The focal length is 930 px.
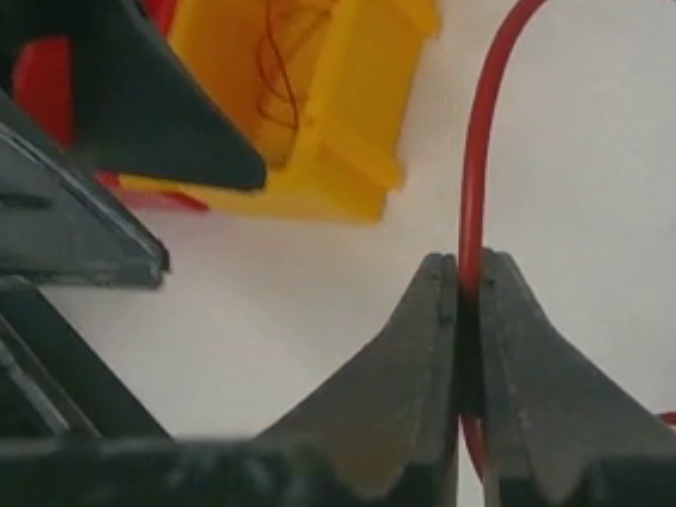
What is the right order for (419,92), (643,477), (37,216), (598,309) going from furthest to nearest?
(419,92) > (598,309) > (37,216) > (643,477)

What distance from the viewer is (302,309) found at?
0.496 m

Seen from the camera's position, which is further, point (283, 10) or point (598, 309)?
point (283, 10)

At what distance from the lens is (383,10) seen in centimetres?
46.4

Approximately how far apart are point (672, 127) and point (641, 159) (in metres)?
0.021

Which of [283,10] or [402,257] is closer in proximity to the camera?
[402,257]

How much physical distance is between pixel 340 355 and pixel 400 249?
0.060m

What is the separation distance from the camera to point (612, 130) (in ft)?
1.415

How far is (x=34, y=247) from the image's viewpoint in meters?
0.261

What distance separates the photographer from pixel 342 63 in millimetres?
440

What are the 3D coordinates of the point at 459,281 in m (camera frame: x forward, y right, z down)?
(0.131, 0.017, 0.004)

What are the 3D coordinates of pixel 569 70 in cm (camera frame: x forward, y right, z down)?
(45.4, 11.6, -9.2)

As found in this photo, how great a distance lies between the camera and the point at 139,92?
1.147 feet

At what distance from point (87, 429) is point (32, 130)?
33.0 cm

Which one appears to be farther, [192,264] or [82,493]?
[192,264]

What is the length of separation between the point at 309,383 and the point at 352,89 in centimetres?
14.8

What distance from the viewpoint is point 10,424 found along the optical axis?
569mm

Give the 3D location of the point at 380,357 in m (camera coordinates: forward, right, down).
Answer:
(0.102, 0.005, 0.011)

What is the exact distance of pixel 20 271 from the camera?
0.261 meters

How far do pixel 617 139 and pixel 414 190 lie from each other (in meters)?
0.109

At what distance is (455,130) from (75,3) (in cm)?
20.8

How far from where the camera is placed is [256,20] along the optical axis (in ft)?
1.819

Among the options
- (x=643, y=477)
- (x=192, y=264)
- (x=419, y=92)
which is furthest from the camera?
(x=192, y=264)
